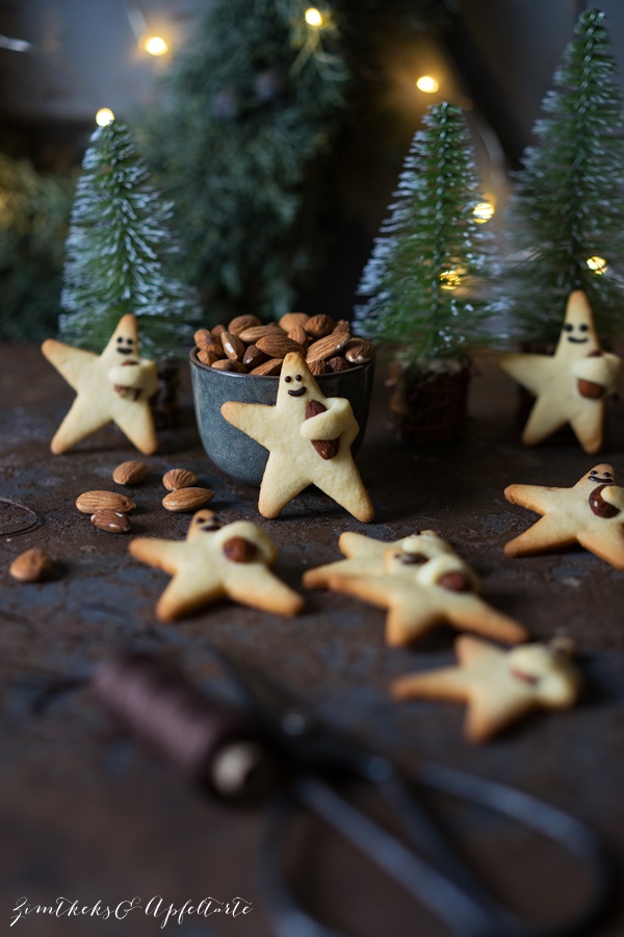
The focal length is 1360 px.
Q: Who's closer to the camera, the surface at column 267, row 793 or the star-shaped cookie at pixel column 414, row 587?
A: surface at column 267, row 793
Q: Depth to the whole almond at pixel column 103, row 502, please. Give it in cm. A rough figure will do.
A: 53
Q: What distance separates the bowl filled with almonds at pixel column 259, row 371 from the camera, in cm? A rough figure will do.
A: 54
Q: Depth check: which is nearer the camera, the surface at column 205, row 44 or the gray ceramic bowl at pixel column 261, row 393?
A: gray ceramic bowl at pixel column 261, row 393
